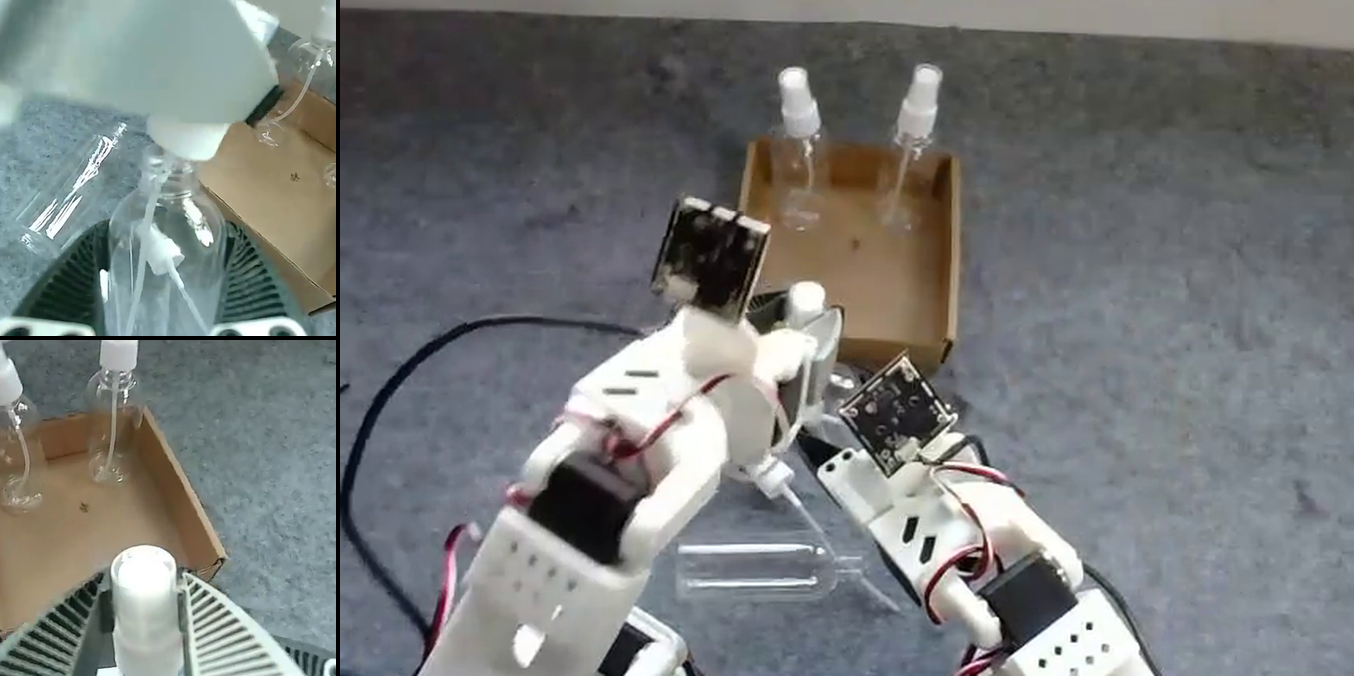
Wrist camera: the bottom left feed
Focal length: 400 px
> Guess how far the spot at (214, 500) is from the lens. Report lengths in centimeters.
41.1 cm
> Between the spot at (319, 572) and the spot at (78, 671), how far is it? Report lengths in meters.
0.326 m
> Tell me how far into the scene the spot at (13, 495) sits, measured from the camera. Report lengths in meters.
0.365 m
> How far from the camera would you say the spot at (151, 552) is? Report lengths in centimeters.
13.2 cm
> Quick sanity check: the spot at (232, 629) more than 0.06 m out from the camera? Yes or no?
yes
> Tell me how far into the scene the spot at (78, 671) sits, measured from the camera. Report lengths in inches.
3.7 in
